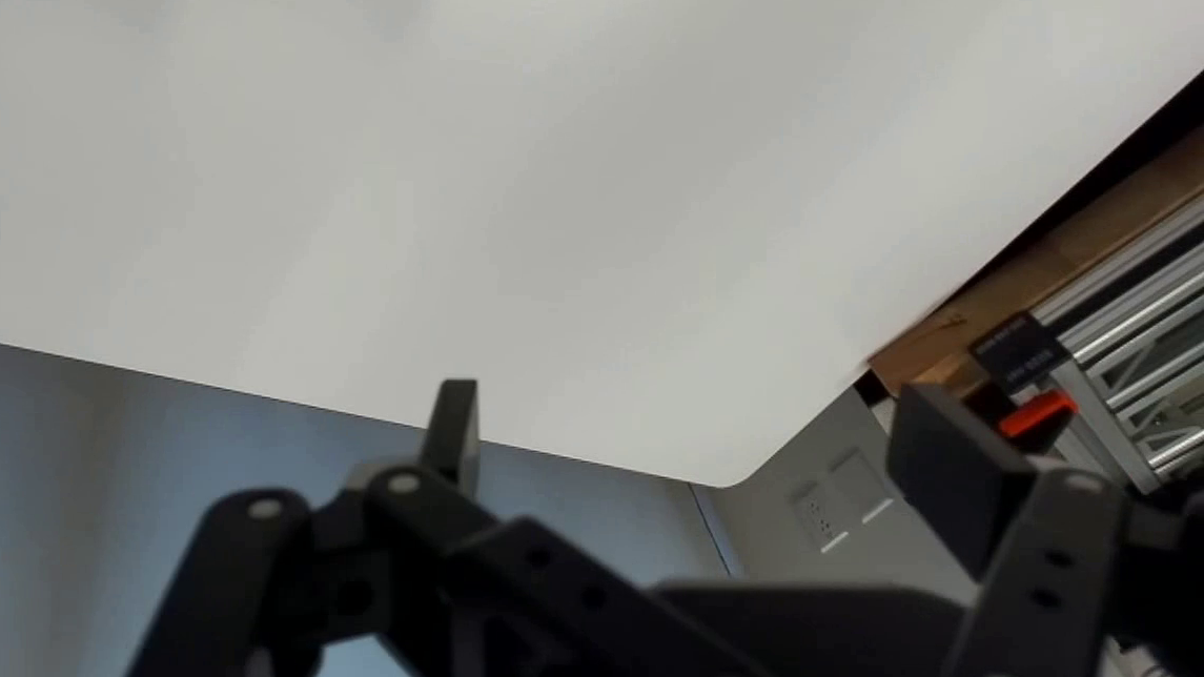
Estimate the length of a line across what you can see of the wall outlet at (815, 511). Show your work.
Actual size ≈ 10.1 cm
Opposite edges: (803, 486), (832, 546)
Size in the image = √((832 − 803)² + (546 − 486)²) = 67 px
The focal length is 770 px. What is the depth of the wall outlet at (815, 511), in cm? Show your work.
Distance from the camera = focal length × actual size / size in the image = 770 × 10.1 / 67 = 116.1 cm
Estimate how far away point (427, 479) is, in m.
0.12
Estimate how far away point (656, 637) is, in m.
0.08
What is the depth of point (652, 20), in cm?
29.7
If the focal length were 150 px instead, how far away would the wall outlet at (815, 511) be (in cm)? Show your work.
Distance from the camera = focal length × actual size / size in the image = 150 × 10.1 / 67 = 22.6 cm
